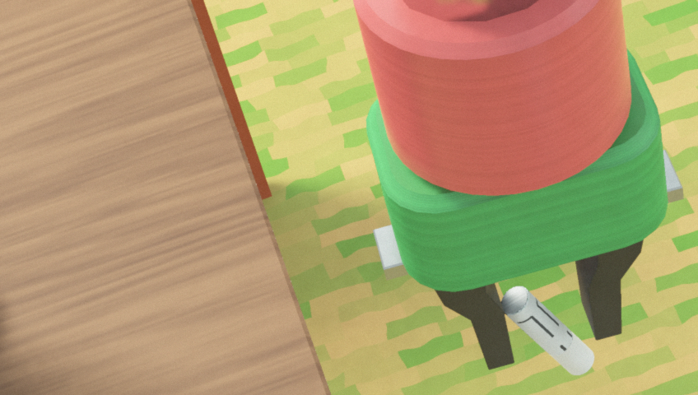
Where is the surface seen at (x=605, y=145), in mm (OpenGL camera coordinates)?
(70, 14, -486)

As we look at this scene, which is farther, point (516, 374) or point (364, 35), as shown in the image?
point (516, 374)

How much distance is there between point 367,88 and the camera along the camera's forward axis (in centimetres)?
187.6

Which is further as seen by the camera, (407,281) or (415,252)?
(407,281)

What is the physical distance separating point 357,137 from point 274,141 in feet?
0.288

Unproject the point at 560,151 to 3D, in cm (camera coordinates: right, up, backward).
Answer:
(5.6, 1.2, -47.6)

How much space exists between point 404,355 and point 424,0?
1248 millimetres

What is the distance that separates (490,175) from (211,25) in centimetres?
113.9

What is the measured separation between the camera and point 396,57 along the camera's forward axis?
18.10 inches

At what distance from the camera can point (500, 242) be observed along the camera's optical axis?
1.656 feet

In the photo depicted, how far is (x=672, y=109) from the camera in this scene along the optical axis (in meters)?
1.796

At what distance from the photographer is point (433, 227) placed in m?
0.498

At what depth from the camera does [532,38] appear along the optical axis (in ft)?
1.465

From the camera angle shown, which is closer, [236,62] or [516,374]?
[516,374]

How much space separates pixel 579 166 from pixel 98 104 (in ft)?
1.497

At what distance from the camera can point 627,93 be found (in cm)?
49.1

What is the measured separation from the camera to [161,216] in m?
0.851
